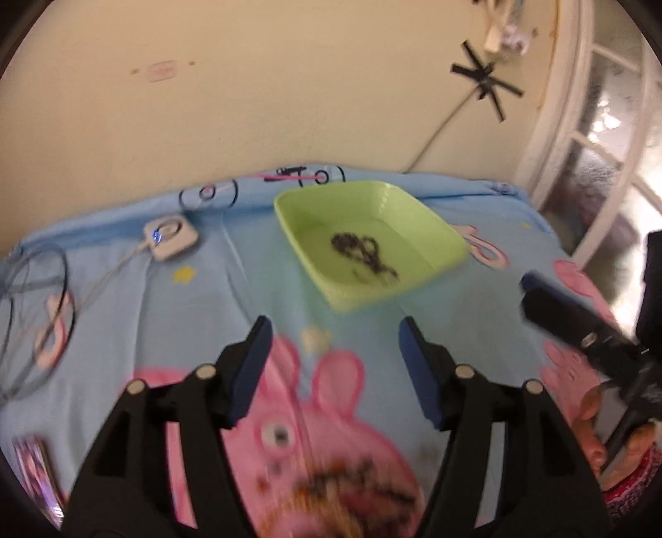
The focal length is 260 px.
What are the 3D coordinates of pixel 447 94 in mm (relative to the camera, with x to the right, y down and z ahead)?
(189, -280, 329)

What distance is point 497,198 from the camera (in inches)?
17.71

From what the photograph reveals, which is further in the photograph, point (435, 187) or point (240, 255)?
point (435, 187)

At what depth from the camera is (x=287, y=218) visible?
0.926 feet

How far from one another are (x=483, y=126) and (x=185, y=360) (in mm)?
590

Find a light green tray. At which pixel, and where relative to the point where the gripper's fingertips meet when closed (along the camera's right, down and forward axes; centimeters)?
(439, 232), offset (12.4, -7.0, 15.1)

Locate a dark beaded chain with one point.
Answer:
(367, 257)

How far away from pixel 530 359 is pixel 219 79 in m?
0.48

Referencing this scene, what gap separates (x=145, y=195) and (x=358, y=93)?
33.4cm

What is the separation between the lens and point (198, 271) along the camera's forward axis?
24.8 cm

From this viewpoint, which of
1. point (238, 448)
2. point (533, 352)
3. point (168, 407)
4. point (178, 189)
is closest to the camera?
point (168, 407)

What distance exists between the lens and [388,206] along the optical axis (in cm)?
33.9

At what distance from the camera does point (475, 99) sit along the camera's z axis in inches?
13.59

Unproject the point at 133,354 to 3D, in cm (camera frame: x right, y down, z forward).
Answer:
(-17.9, 8.2, 16.6)

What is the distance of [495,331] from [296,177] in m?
0.31

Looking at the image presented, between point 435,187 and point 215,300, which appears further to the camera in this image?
point 435,187

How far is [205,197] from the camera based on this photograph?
11.31 inches

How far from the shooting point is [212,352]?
0.19 m

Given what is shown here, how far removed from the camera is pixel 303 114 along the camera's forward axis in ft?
0.98
